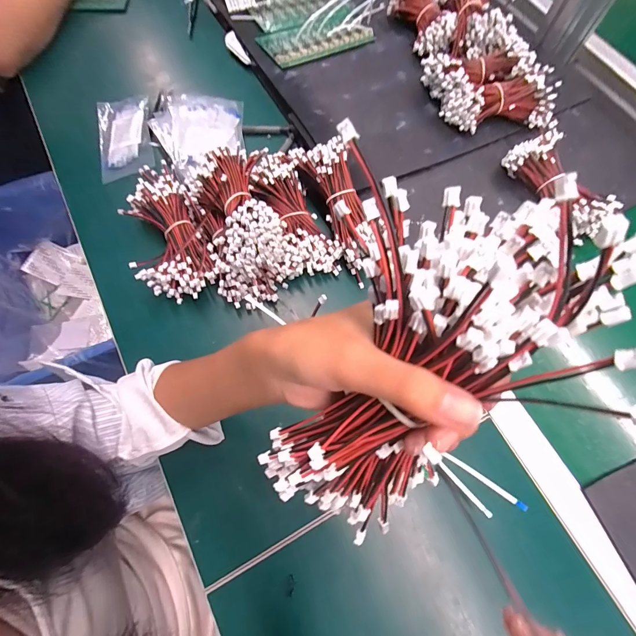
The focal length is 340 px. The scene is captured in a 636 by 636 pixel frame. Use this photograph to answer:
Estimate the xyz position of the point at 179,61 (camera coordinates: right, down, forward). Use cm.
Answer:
(-24.3, -44.9, 59.5)

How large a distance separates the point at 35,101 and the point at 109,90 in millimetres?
110

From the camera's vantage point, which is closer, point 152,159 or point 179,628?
point 179,628

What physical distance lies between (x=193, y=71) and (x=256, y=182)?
35.0 centimetres

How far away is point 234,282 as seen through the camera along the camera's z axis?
404 mm

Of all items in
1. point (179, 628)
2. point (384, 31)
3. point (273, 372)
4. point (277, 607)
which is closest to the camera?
point (273, 372)

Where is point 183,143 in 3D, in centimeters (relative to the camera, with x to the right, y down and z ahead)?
(-18.7, -24.2, 47.3)

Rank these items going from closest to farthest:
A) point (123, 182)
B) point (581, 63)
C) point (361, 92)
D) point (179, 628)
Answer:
point (179, 628)
point (123, 182)
point (361, 92)
point (581, 63)

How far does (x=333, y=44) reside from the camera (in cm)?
56.6

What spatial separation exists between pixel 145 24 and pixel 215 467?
715mm

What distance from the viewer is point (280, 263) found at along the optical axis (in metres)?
0.414

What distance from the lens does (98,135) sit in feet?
1.650

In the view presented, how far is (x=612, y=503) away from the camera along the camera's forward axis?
14.19 inches

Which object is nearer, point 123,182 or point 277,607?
point 277,607

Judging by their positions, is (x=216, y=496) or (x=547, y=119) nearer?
(x=216, y=496)

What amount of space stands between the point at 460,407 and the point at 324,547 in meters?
0.297

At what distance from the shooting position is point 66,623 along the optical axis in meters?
0.223

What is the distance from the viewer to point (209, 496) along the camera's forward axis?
35.4cm

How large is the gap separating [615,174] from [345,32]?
488 mm

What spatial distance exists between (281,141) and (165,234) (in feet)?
0.776

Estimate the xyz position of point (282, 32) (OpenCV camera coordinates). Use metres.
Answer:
(-0.058, -0.470, 0.560)

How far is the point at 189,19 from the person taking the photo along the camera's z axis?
0.561 m

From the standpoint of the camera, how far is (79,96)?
0.519m
